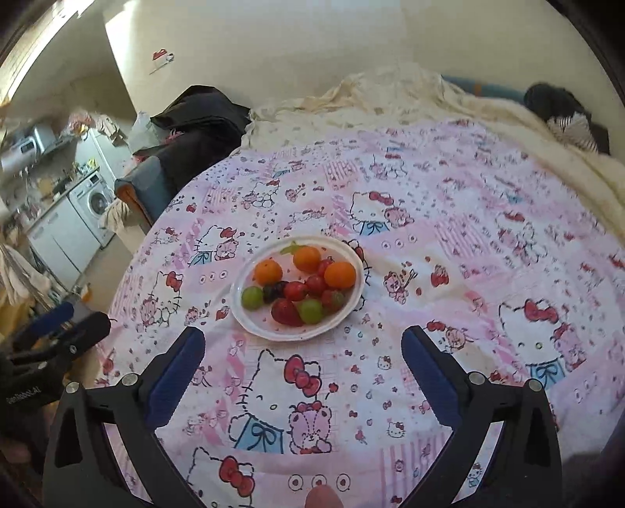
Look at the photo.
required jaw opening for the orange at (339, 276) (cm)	4
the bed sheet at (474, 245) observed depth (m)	0.30
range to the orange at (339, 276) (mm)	318
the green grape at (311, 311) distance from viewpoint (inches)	12
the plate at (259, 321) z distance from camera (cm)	33
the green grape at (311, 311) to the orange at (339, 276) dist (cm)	6
